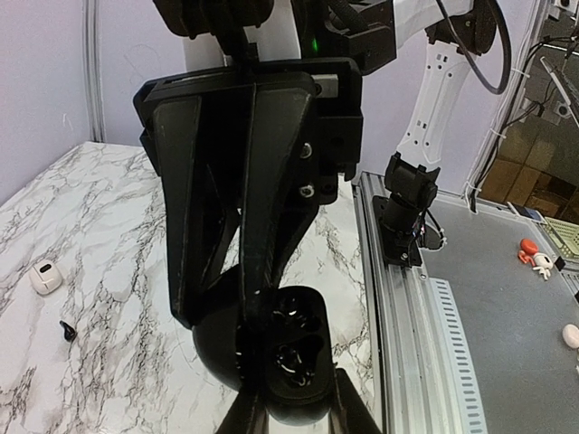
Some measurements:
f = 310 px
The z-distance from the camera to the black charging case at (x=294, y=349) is 86 millimeters.
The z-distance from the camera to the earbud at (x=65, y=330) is 272 millimeters.
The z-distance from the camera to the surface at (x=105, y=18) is 537 millimeters.
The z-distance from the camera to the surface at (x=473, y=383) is 311 millimeters.
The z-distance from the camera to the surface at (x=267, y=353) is 83 millimeters.
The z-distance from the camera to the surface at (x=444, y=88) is 361 millimeters.
